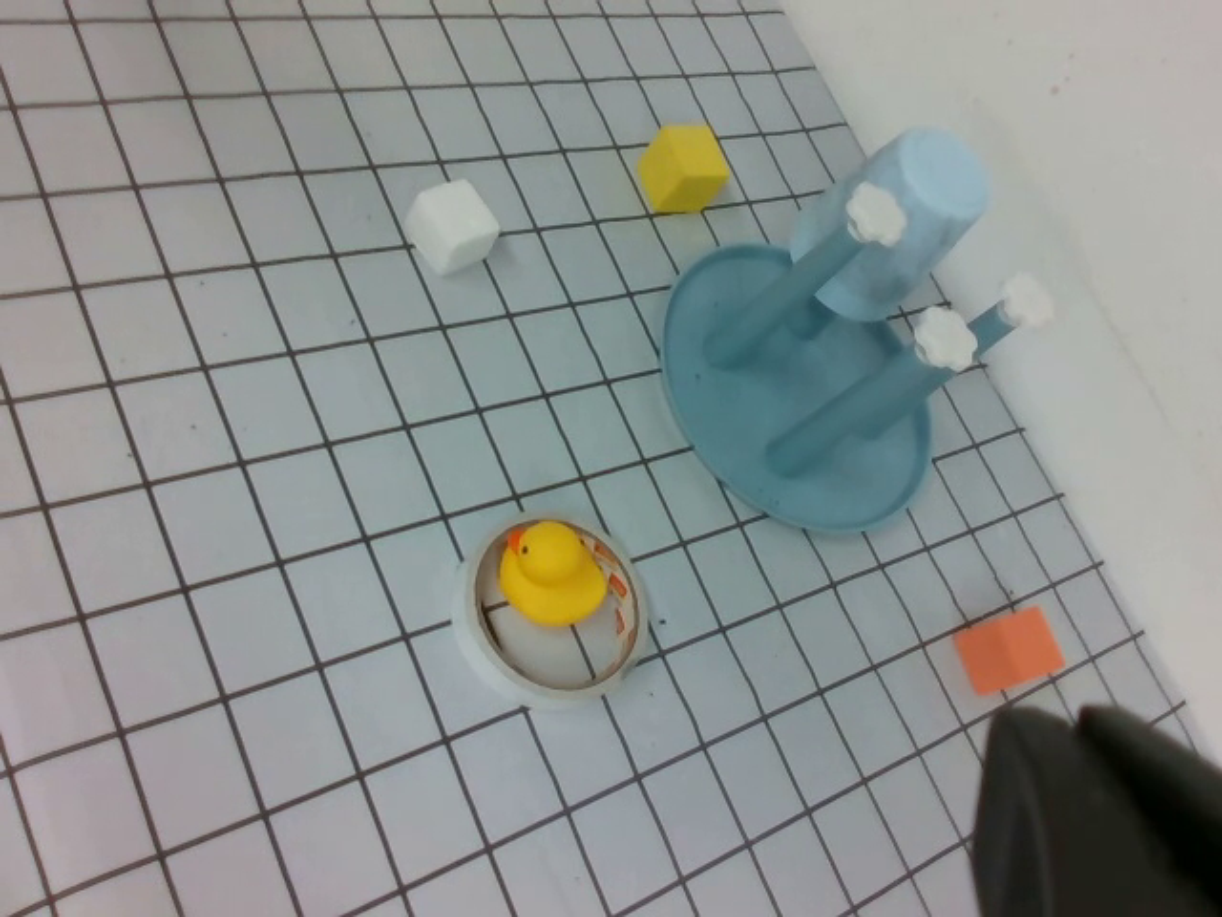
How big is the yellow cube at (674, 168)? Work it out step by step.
True span ≈ 5.3 cm
Opposite edges: (638, 168), (728, 168)
Span in the image = 728 − 638 = 90 px
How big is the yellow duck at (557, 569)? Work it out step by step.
True span ≈ 4.3 cm
Opposite edges: (507, 599), (589, 551)
Span in the image = √((589 − 507)² + (599 − 551)²) = 95 px
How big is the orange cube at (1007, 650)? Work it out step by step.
True span ≈ 5.0 cm
Opposite edges: (964, 666), (1052, 635)
Span in the image = √((1052 − 964)² + (666 − 635)²) = 93 px
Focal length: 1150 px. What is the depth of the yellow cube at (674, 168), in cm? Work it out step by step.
Depth = focal length × true span / span in the image = 1150 × 5.3 / 90 = 67.7 cm
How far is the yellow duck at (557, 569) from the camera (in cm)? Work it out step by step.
Depth = focal length × true span / span in the image = 1150 × 4.3 / 95 = 52.1 cm
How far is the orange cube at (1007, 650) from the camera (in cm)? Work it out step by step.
Depth = focal length × true span / span in the image = 1150 × 5.0 / 93 = 61.8 cm
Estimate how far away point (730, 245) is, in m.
0.684
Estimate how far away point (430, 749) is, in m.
0.494
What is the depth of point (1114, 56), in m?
0.661
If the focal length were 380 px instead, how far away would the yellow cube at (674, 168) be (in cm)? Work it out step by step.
Depth = focal length × true span / span in the image = 380 × 5.3 / 90 = 22.4 cm
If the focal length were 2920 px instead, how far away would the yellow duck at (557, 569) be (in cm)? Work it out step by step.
Depth = focal length × true span / span in the image = 2920 × 4.3 / 95 = 132.2 cm
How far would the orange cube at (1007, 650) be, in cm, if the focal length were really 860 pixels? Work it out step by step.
Depth = focal length × true span / span in the image = 860 × 5.0 / 93 = 46.2 cm
